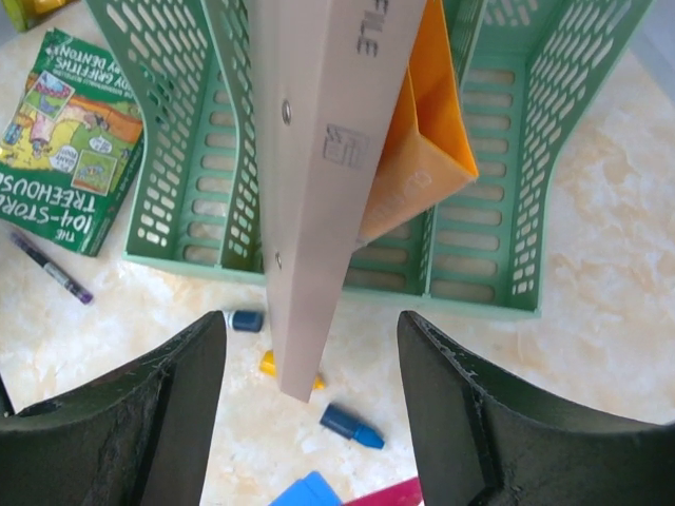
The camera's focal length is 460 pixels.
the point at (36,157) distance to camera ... 44.0 centimetres
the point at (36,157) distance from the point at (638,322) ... 58.7 centimetres
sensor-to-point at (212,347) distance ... 12.4 centimetres
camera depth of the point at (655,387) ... 39.7 centimetres
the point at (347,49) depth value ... 11.1 centimetres
